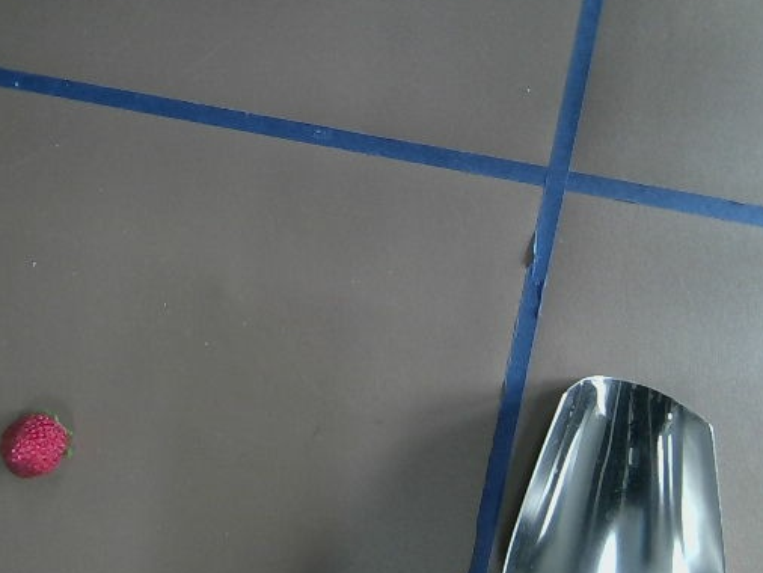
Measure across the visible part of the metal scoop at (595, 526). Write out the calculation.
True size ~ 9.6 cm
Opposite edges: (514, 526), (721, 526)
Size in the image = 721 - 514 = 207 px
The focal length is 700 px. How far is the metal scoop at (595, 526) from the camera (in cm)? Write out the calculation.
Depth = focal length * true size / size in the image = 700 * 9.6 / 207 = 32.5 cm
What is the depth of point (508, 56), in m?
0.36
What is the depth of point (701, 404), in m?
0.35
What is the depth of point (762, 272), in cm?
34.6
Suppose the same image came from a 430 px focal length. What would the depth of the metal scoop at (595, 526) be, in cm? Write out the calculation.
Depth = focal length * true size / size in the image = 430 * 9.6 / 207 = 19.9 cm
